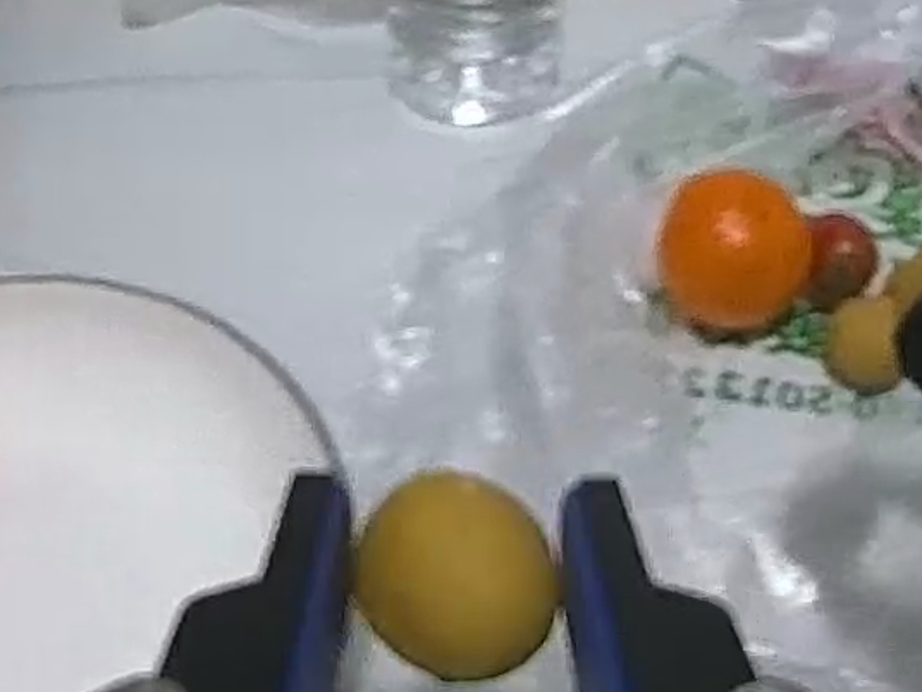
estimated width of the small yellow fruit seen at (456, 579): 1 in
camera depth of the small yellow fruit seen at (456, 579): 4 in
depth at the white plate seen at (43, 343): 10 in
